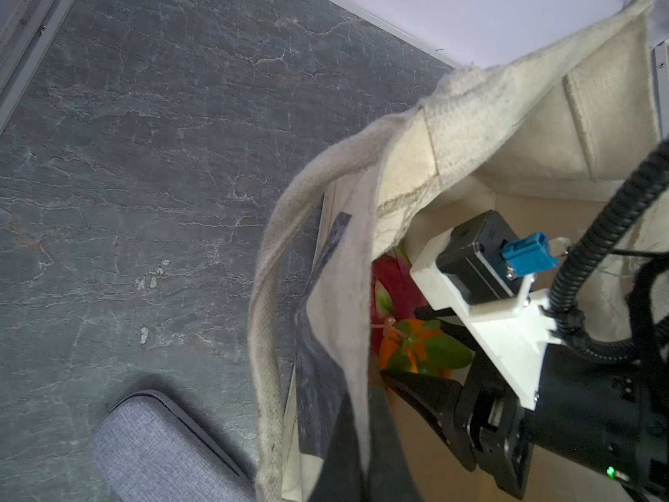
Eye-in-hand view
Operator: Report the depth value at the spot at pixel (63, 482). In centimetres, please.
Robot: 26.2 centimetres.
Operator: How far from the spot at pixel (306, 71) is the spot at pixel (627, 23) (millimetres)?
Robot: 359 millimetres.
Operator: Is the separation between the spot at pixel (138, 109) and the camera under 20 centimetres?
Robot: No.
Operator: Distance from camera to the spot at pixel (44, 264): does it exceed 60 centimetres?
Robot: No.
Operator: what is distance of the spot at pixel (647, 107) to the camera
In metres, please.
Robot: 0.114 metres.
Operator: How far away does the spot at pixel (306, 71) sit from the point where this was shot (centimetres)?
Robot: 39.1 centimetres.
